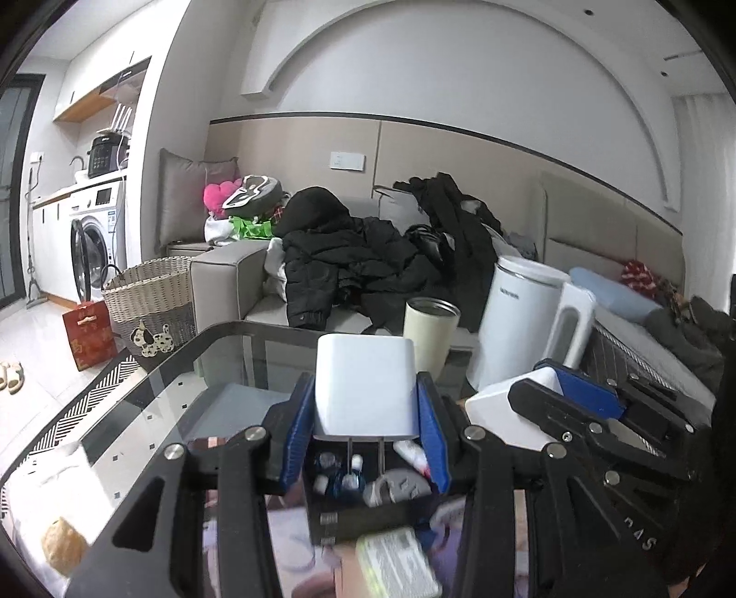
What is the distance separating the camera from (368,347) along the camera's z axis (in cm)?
11.0

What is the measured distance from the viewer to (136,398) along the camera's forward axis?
11.60 inches

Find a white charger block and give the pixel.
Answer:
(365, 384)

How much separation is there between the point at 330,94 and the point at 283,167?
492 millimetres

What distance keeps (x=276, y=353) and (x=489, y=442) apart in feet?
1.594

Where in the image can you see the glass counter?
(194, 367)

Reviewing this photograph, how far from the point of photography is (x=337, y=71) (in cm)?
115.7

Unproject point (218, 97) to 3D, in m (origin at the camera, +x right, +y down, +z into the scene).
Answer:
(-0.902, -1.274, 1.197)

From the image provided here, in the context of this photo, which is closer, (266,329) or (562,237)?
(266,329)

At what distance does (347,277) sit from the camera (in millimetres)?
921

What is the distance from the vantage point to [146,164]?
2.868 ft

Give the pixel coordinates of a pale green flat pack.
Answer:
[399,566]

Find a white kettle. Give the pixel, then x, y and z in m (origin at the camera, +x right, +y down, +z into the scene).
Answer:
(528, 322), at (0.238, 0.024, 0.364)

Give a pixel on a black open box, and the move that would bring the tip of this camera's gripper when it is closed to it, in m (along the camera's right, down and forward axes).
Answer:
[363,511], offset (-0.002, 0.110, 0.031)

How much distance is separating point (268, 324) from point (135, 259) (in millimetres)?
1014

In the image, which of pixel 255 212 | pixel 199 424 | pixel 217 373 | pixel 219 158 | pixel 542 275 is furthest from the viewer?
pixel 219 158

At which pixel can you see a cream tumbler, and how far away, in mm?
(430,333), 398 mm

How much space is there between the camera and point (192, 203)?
3.633 feet

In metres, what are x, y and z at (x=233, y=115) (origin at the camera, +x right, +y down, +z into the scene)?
(-0.773, -1.115, 1.239)

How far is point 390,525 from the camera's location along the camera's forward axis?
183 millimetres

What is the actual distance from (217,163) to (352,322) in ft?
3.759

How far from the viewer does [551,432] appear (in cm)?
9.7

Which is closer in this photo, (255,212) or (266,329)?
(266,329)
